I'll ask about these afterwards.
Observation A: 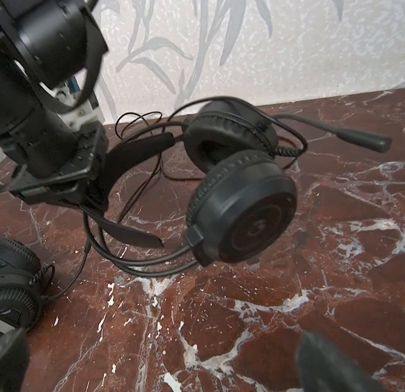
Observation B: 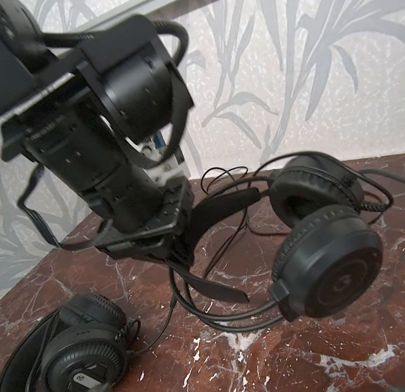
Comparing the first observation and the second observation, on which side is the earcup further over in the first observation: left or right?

left

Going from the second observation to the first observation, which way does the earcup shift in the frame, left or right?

left

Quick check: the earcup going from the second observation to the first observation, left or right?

left

